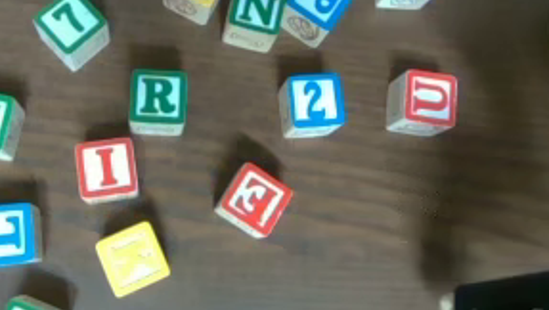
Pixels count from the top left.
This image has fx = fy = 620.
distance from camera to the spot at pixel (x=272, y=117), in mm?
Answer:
Roughly 372 millimetres
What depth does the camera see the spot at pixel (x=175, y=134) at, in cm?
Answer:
Roughly 35.7 centimetres
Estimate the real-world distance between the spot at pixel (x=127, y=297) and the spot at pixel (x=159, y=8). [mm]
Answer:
Roughly 170 millimetres
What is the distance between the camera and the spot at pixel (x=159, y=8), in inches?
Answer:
Roughly 14.5 inches
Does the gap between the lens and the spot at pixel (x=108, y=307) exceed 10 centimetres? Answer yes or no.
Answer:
Yes
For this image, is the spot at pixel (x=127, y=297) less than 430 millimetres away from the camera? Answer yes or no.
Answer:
Yes
